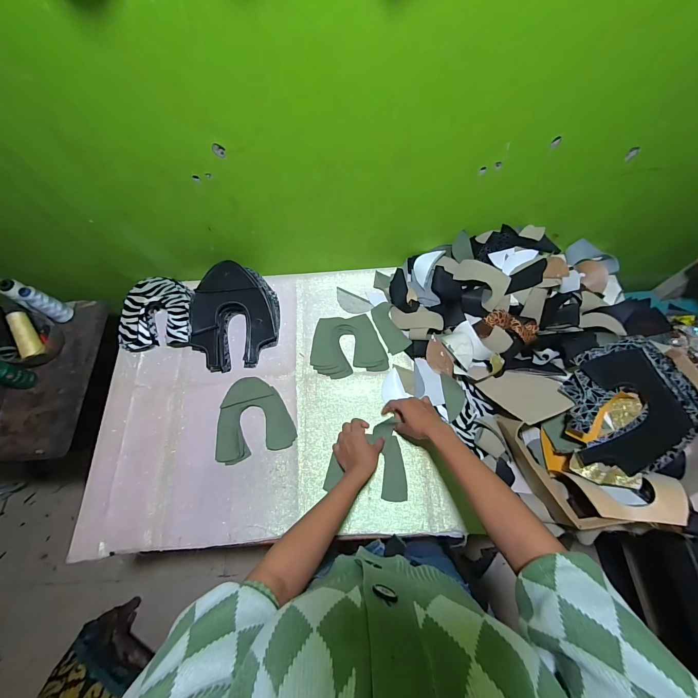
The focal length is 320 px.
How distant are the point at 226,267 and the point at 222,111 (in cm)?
32.0

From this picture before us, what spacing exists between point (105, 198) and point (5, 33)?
273mm

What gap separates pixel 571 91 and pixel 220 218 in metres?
0.629

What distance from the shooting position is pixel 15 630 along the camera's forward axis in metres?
1.229

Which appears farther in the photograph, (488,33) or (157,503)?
(157,503)

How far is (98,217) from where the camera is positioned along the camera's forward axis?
2.273ft

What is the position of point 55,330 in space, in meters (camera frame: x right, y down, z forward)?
(-0.723, -0.045, 0.789)

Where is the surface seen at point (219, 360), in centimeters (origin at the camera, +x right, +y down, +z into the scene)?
(-29.9, 2.6, 74.1)

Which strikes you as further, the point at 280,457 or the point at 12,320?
the point at 12,320

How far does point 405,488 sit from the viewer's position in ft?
2.073

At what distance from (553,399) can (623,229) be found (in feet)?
1.618

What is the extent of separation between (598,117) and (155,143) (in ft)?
2.333

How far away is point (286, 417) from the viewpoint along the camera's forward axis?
68.7 centimetres

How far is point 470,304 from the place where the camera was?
0.684 meters

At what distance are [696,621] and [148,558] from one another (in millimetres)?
1668

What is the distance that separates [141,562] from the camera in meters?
1.280

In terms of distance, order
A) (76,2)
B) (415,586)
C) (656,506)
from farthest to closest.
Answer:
(656,506) → (76,2) → (415,586)

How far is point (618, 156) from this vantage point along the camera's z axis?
22.59 inches

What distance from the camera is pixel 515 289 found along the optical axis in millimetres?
678

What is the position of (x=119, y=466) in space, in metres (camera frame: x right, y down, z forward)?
(-0.479, 0.245, 0.669)

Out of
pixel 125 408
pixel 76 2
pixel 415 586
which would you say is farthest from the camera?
pixel 125 408

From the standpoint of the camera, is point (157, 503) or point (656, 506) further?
point (157, 503)

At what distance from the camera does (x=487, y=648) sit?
0.742 ft
